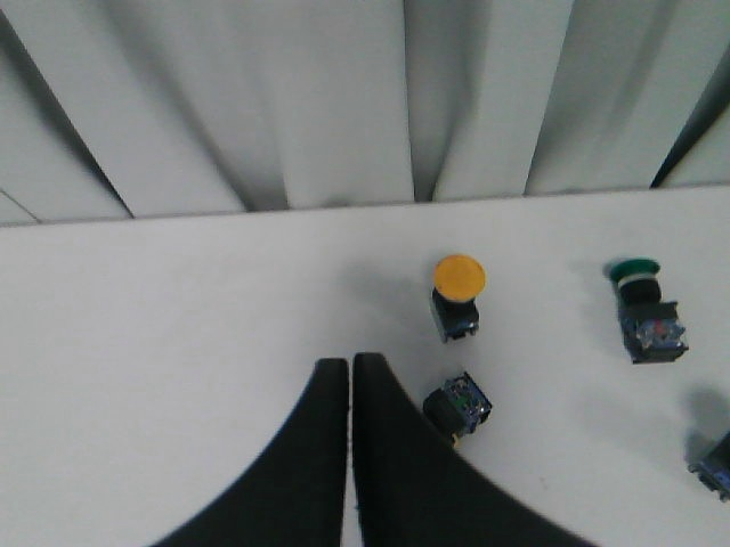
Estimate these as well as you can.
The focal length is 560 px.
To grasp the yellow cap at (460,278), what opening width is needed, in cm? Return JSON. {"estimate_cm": 3.7}
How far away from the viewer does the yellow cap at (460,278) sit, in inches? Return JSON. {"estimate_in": 16.3}
